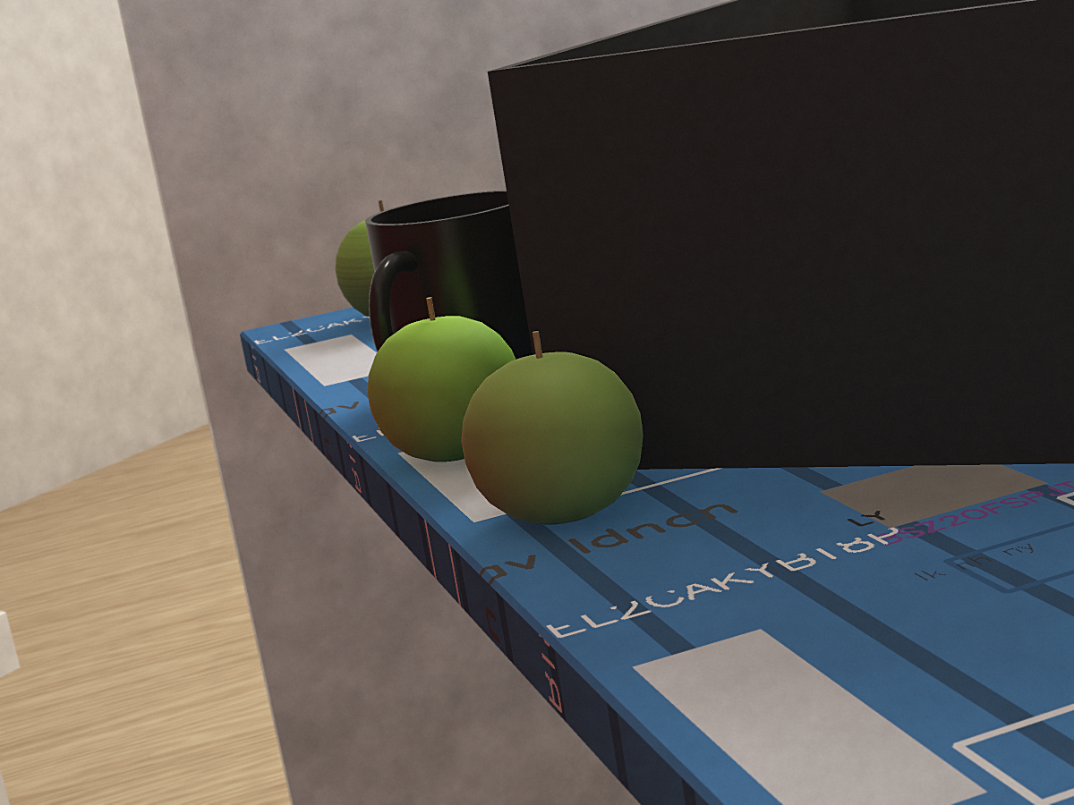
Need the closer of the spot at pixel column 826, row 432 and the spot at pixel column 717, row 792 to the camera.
The spot at pixel column 717, row 792

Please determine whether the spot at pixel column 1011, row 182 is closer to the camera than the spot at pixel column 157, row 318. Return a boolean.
True

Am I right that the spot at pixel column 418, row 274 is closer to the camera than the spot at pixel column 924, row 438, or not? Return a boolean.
False

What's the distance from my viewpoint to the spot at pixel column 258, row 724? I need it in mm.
2346 mm

